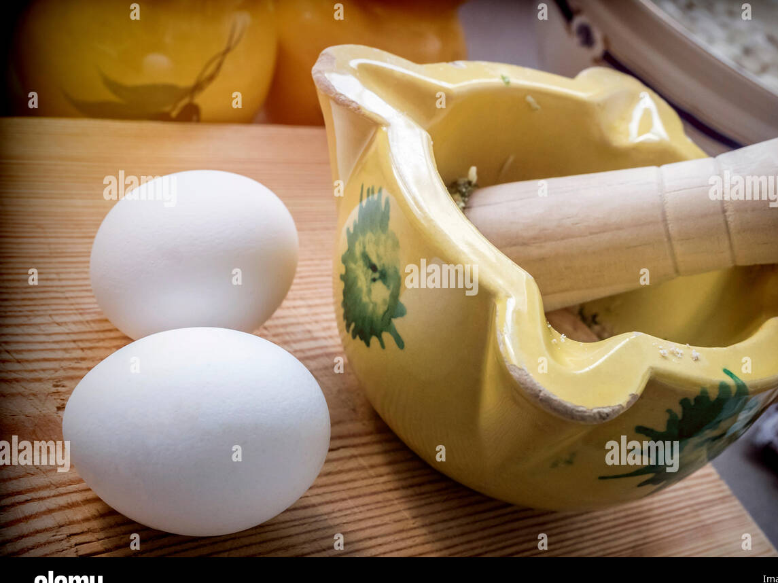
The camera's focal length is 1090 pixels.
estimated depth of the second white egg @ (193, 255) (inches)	10
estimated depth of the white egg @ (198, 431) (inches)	9
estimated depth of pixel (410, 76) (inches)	11
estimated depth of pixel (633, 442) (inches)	10
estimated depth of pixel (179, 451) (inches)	9
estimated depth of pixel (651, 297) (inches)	12
